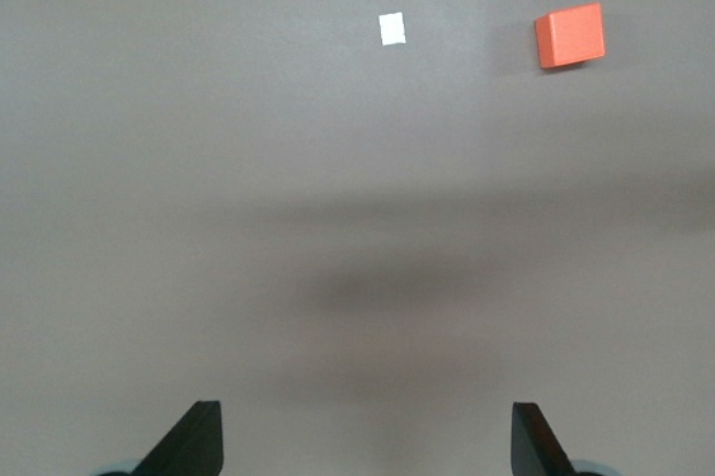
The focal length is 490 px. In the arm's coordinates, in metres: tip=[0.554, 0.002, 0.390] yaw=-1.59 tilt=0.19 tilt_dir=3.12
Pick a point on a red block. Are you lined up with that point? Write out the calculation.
Red block: pixel (568, 32)
Going straight down, the gripper lands at: (388, 186)
Error right in the image ≈ 0.174 m
Error up in the image ≈ 0.153 m
Image right, in the arm's axes = (cos(yaw), sin(yaw)) = (cos(-1.59), sin(-1.59)) = (-0.019, -1.000)
Image up, in the arm's axes = (-sin(yaw), cos(yaw)) = (1.000, -0.019)
Move = error right × image right + error up × image up = 0.174 × (-0.019, -1.000) + 0.153 × (1.000, -0.019) = (0.150, -0.177) m
Goal = tip + move = (0.554, 0.002) + (0.150, -0.177) = (0.704, -0.175) m
Length of the move = √(0.150² + (-0.177)²) = 0.232 m
Lined up (within 0.02 m)? 0.232 ≥ 0.02, so no
